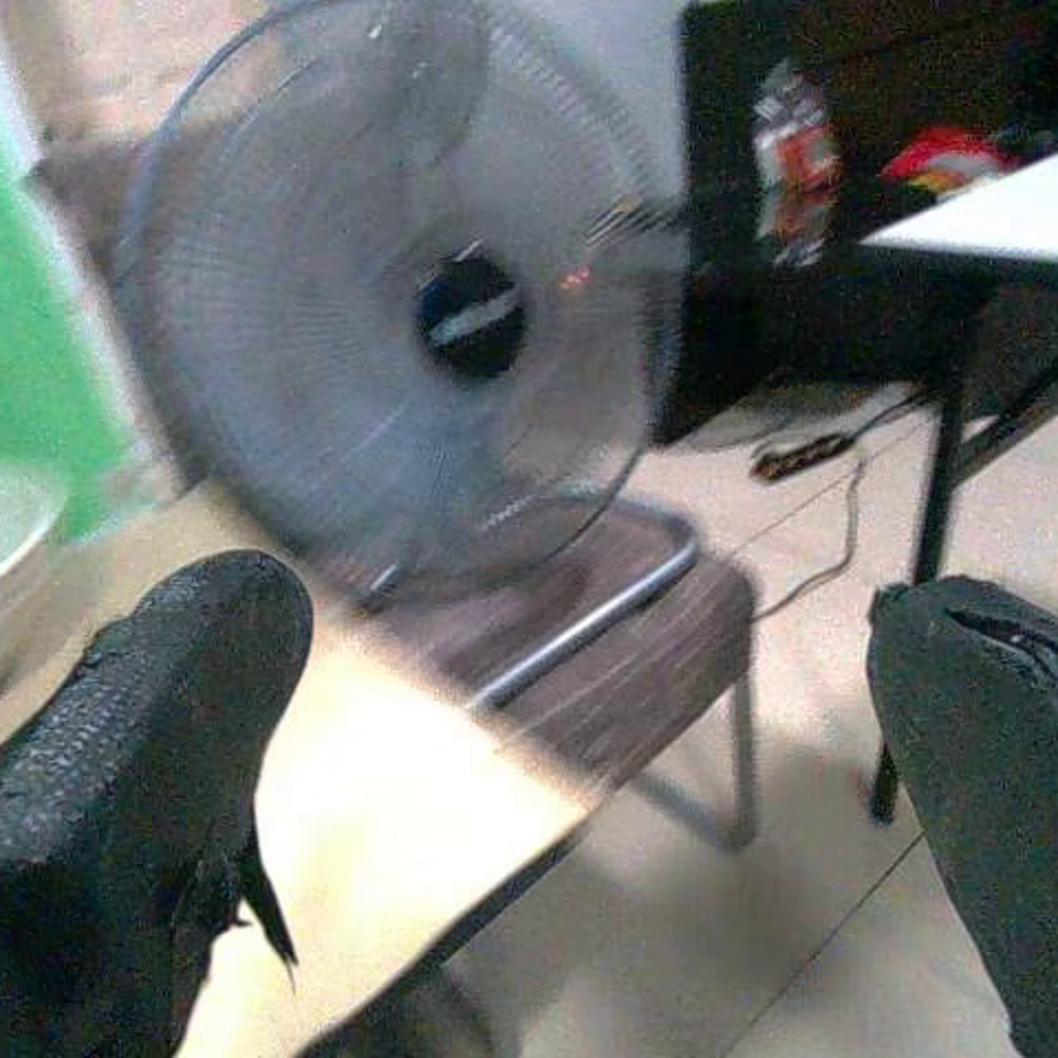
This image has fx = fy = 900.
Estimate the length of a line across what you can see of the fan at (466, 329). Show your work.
Physical span: about 43.4 cm
Opposite edges: (182, 97), (630, 464)
Apparent span = sqrt((630 - 182)^2 + (464 - 97)^2) = 579 px
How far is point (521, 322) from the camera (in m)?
0.650
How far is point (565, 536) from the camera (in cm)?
81.3
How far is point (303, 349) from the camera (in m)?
0.587
